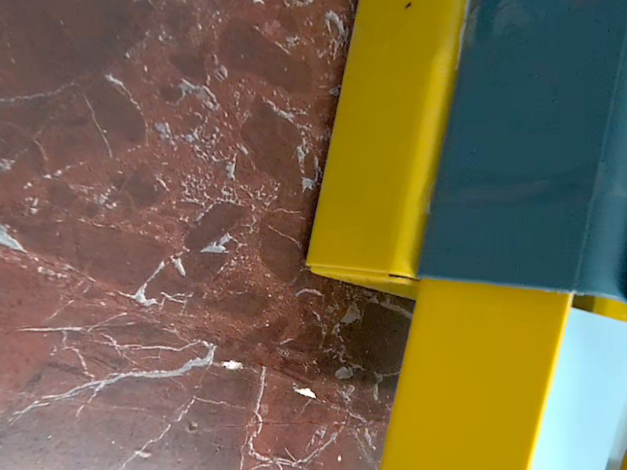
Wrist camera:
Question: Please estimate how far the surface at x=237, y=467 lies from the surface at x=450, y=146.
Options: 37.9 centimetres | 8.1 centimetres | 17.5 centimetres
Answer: 17.5 centimetres

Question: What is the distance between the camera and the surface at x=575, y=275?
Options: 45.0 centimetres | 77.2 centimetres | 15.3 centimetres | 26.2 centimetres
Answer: 15.3 centimetres

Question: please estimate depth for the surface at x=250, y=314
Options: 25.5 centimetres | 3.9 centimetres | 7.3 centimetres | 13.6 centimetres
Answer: 25.5 centimetres

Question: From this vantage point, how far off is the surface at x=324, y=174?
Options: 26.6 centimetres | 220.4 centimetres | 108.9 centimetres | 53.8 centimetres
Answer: 26.6 centimetres

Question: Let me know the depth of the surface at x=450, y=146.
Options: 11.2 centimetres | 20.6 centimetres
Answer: 20.6 centimetres

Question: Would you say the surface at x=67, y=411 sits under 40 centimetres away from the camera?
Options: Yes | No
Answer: Yes

